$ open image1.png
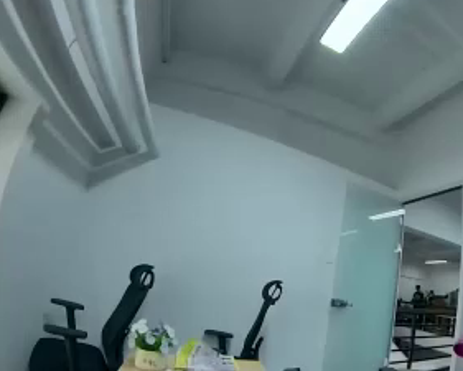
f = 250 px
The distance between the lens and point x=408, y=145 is 2.84 meters.
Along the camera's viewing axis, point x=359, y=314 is 2.12 meters out.
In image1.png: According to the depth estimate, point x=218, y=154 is 2.52 meters from the camera.
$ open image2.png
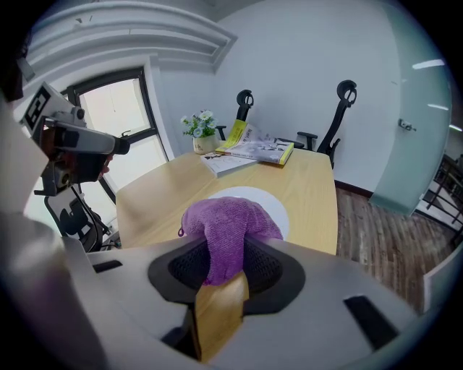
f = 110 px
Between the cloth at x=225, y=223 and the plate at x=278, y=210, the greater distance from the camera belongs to the plate.
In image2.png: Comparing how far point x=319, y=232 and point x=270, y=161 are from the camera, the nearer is point x=319, y=232.
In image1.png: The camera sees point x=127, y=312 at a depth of 1.51 meters.
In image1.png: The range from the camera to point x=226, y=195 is 2.40 meters.
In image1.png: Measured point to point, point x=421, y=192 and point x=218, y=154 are 2.30 meters apart.
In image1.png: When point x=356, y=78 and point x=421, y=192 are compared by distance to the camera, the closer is point x=421, y=192.
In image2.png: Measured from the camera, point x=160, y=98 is 0.94 meters away.
